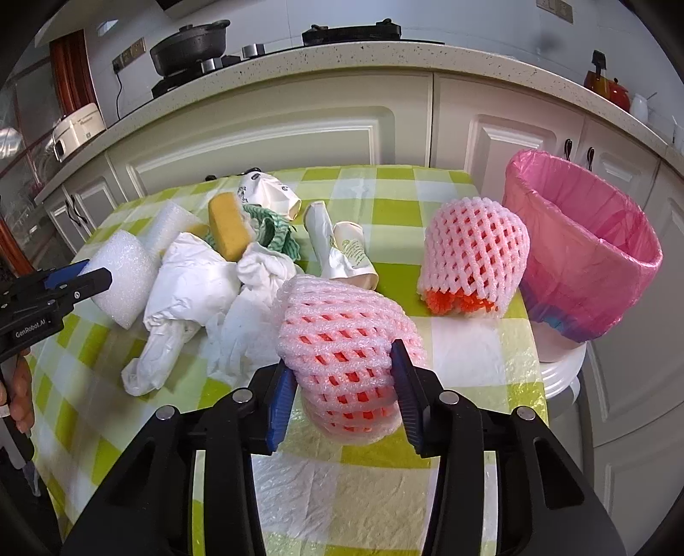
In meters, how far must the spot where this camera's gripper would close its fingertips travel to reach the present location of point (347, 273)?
0.069

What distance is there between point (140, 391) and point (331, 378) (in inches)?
6.95

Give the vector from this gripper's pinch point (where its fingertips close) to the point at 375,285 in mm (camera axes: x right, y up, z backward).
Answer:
(24, 35, -75)

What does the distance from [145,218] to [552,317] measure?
0.646 meters

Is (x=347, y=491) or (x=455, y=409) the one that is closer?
(x=455, y=409)

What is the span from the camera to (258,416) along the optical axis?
7.1 cm

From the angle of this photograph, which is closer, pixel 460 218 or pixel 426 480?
pixel 426 480

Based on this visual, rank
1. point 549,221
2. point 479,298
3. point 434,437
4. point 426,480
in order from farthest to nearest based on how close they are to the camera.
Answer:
point 549,221 → point 479,298 → point 426,480 → point 434,437

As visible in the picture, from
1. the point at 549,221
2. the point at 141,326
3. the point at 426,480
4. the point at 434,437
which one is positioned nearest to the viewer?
the point at 434,437

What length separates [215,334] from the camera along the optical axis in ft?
0.542

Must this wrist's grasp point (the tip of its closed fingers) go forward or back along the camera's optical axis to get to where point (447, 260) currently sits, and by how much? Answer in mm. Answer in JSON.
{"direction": "forward", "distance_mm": 32}

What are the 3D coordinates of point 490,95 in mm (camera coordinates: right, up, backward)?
(223, 285, -277)

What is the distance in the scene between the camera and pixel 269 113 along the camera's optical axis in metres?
0.357

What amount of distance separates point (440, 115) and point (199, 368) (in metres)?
0.446

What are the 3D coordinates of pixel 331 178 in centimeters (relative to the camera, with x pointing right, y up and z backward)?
(-1.7, 15.5, -36.9)

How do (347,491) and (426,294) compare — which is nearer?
(347,491)

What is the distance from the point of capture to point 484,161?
369mm

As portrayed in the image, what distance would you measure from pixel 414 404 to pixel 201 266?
17.0 centimetres

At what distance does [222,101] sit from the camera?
332mm

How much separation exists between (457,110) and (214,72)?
1.249 feet

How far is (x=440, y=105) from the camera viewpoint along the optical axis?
31.3 centimetres

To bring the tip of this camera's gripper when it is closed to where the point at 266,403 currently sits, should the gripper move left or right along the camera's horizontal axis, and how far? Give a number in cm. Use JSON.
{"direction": "left", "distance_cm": 2.6}

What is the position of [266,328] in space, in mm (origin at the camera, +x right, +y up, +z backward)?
(-48, -28, -156)

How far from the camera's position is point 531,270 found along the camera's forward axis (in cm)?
22.2

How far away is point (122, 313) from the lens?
0.175 metres

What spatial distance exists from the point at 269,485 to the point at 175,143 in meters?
0.573

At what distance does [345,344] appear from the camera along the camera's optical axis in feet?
0.346
